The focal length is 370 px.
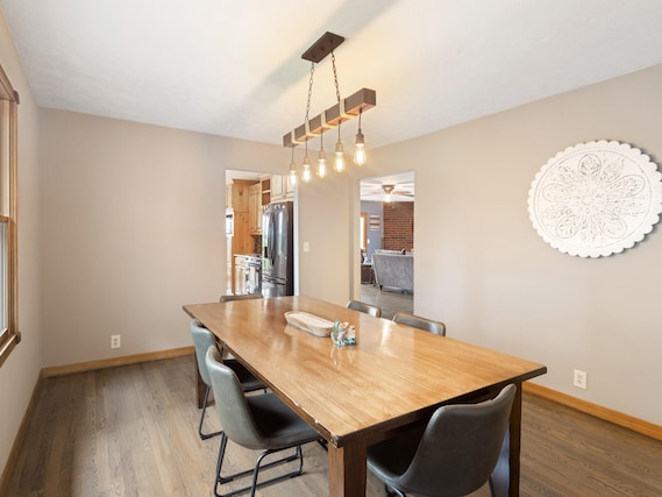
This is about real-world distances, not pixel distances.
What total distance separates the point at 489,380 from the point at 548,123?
239 centimetres

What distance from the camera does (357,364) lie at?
5.10 feet

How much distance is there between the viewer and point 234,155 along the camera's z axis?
417cm

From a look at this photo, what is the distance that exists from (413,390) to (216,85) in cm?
250

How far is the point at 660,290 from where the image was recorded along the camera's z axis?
7.70 feet

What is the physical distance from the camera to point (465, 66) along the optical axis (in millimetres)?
2419

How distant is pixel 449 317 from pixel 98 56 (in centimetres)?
356

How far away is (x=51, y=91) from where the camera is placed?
2.92m

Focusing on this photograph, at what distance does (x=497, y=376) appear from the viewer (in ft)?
4.70

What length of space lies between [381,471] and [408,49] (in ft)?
7.27

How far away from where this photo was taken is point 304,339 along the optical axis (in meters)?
1.94

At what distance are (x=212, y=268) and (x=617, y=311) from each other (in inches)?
143

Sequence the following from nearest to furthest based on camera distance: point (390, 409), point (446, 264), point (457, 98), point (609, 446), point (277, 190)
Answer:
point (390, 409), point (609, 446), point (457, 98), point (446, 264), point (277, 190)

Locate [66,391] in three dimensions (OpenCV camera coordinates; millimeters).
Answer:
(-2137, 1159, 3024)

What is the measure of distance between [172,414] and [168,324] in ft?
4.62

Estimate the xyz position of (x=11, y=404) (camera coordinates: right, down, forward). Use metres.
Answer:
(-1.78, 0.87, 2.08)

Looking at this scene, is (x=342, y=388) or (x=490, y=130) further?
(x=490, y=130)

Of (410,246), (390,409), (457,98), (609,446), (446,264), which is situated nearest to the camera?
(390,409)

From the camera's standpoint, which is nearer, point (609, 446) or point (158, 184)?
point (609, 446)

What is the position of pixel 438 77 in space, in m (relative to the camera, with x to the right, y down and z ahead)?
(0.76, -1.21, 2.59)

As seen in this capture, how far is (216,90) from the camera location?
9.27ft

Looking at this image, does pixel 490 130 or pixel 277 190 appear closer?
pixel 490 130

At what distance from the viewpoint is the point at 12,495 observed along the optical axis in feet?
6.03
